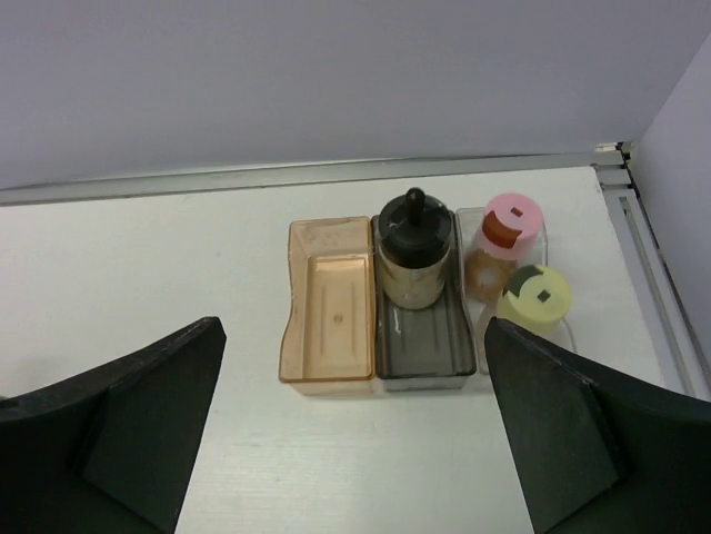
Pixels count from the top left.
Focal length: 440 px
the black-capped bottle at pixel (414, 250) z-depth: 13.8 in.
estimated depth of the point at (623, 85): 17.5 in.
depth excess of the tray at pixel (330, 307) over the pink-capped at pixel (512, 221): 4.0 in.
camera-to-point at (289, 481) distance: 14.9 in.
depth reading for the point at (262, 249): 19.7 in.
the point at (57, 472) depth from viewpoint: 2.7 in.
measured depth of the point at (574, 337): 16.2 in.
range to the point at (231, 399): 16.5 in.
